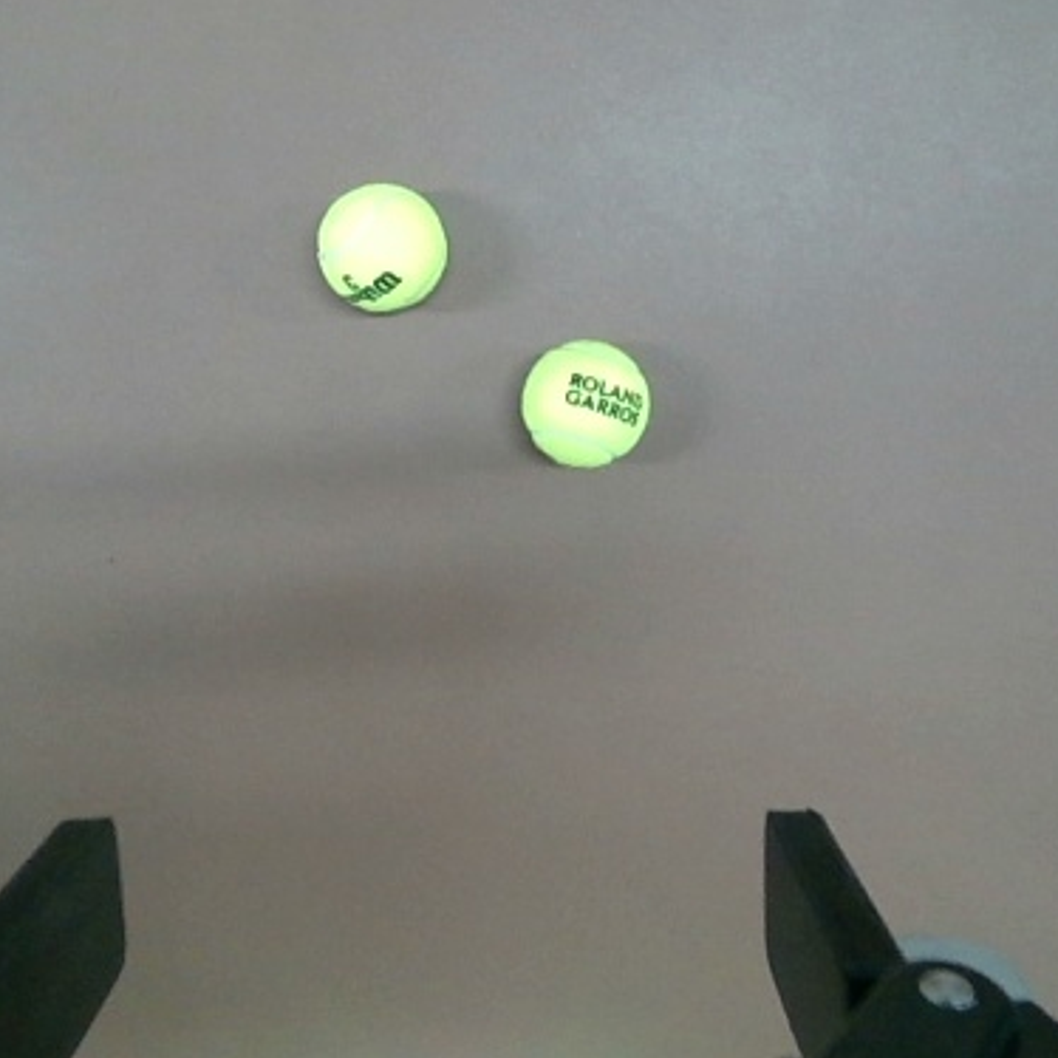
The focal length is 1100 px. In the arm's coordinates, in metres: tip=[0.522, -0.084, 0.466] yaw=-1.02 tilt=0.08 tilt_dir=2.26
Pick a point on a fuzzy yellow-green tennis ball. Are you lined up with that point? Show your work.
Fuzzy yellow-green tennis ball: pixel (380, 239)
Where the gripper would land: (553, 446)
Offset right in the image ~ -0.089 m
Offset up in the image ~ 0.109 m
Image right, in the arm's axes = (cos(yaw), sin(yaw)) = (cos(-1.02), sin(-1.02)) = (0.523, -0.852)
Image up, in the arm's axes = (-sin(yaw), cos(yaw)) = (0.852, 0.523)
Move = offset right * image right + offset up * image up = -0.089 * (0.523, -0.852) + 0.109 * (0.852, 0.523) = (0.046, 0.133) m
Target = tip + move = (0.522, -0.084) + (0.046, 0.133) = (0.568, 0.049) m
Length of the move = sqrt(0.046**2 + 0.133**2) = 0.141 m
Lined up (within 0.02 m)? 0.141 >= 0.02, so no
